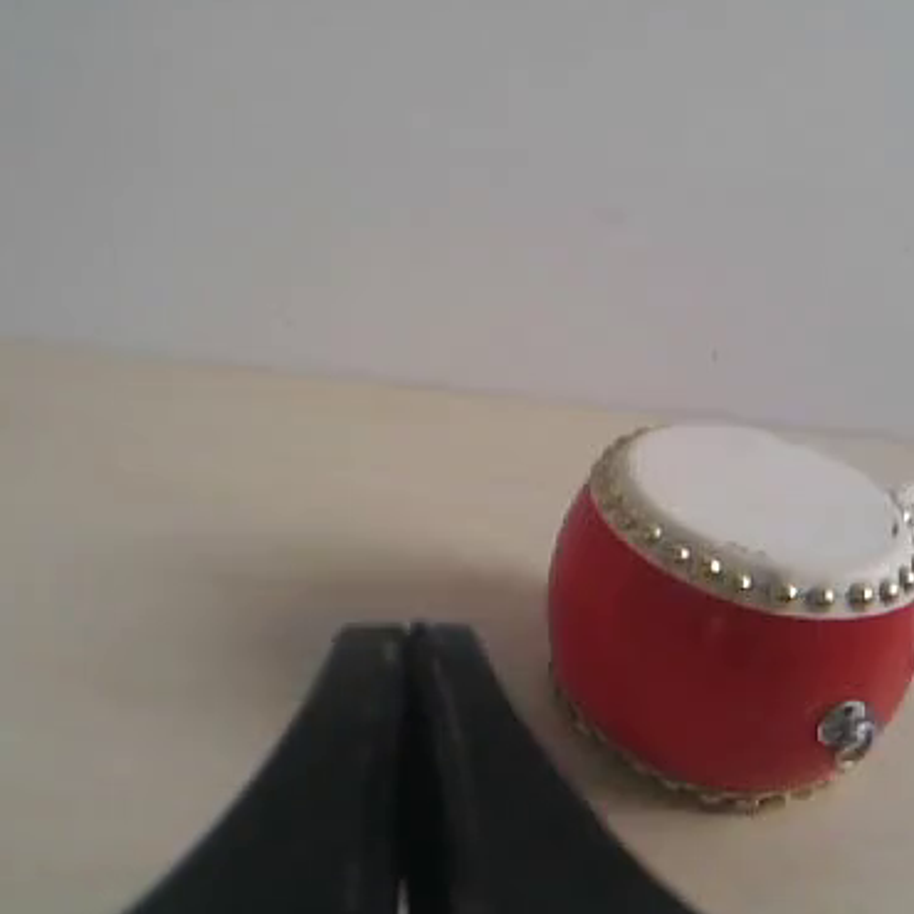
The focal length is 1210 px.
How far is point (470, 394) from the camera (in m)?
0.717
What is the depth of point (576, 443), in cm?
68.0
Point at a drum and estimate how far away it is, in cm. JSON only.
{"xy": [737, 581], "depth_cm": 39.6}
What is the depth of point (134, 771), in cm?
42.6
